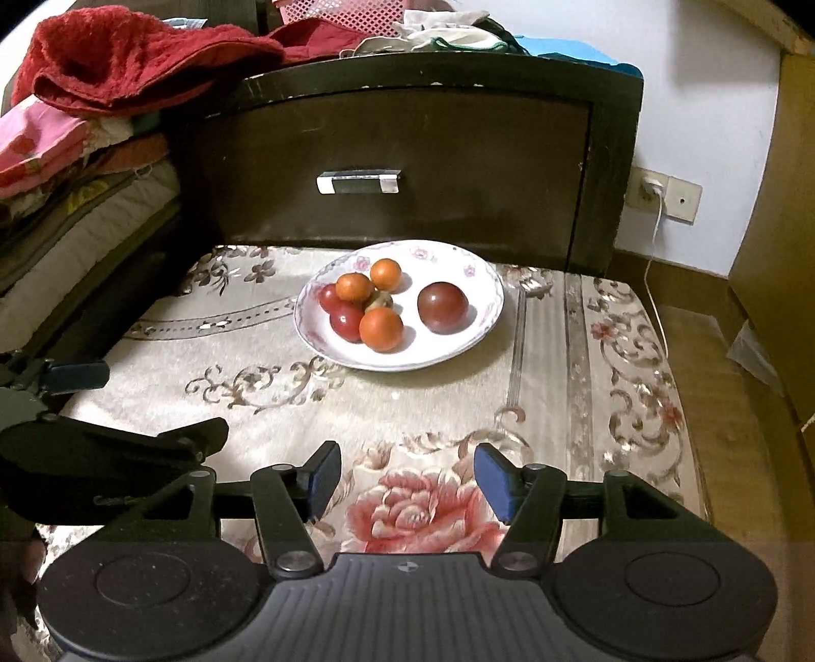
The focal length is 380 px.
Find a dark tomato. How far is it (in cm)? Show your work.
Pixel: (346, 318)
Edge pixels: (343, 338), (347, 303)
Span in the image = √((347 − 343)² + (338 − 303)²) = 35 px
Actual span ≈ 3.0 cm
Depth = focal length × actual span ÷ span in the image = 380 × 3.0 ÷ 35 = 32.6 cm
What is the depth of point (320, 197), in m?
0.390
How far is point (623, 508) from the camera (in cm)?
6.7
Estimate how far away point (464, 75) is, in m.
0.259
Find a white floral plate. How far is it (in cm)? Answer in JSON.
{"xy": [426, 263], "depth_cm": 37.2}
